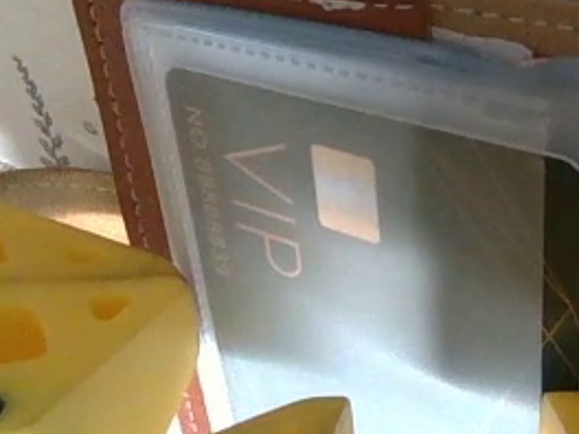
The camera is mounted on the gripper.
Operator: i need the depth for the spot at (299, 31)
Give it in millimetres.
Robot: approximately 97 mm
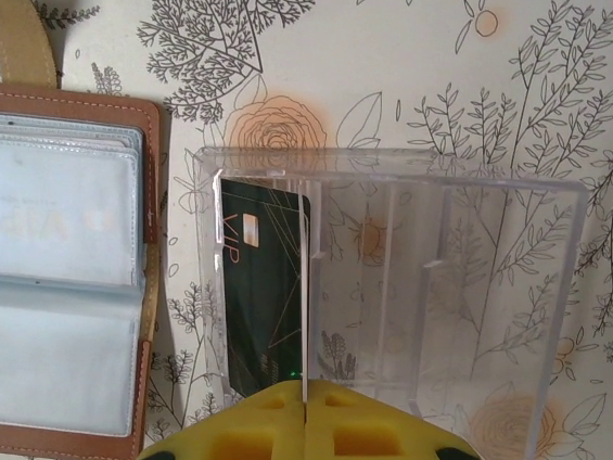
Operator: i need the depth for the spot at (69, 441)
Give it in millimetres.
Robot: approximately 179 mm
